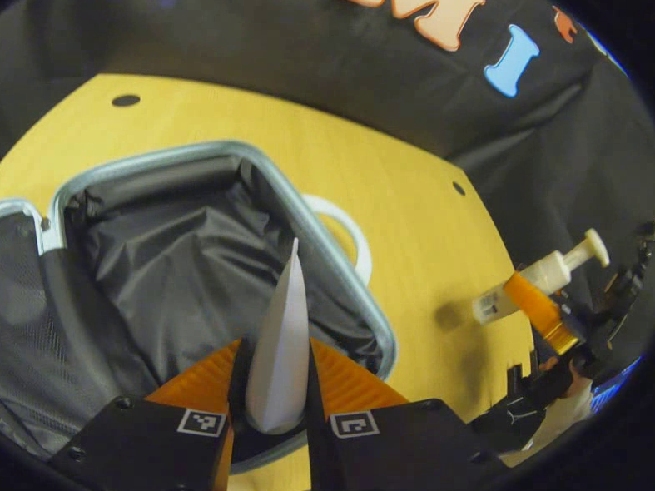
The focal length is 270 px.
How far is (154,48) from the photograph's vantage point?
0.29 metres

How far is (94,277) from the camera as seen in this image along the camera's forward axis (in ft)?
0.54

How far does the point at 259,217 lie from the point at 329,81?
411 millimetres

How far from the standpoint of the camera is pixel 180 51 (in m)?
0.32

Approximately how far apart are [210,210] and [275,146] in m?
0.21

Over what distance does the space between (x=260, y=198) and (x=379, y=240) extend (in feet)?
0.65

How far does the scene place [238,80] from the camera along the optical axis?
429mm

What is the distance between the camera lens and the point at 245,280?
0.825 ft

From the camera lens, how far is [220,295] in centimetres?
23.3

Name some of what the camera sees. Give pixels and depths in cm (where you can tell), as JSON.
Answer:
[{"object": "tube", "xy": [280, 354], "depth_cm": 10.0}, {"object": "handle", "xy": [343, 234]}, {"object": "open suitcase", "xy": [213, 263], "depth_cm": 24.5}, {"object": "bare table", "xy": [414, 205], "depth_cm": 51.2}]

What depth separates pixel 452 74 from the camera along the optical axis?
18.34 inches

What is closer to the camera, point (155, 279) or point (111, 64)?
point (155, 279)

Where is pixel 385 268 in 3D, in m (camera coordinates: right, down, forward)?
(0.083, 0.037, 0.371)

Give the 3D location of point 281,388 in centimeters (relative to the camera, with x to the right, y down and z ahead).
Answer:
(-1.5, 6.2, 8.7)

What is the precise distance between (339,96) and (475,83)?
0.37 m

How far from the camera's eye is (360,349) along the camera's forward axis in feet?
0.74

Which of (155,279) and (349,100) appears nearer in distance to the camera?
(155,279)
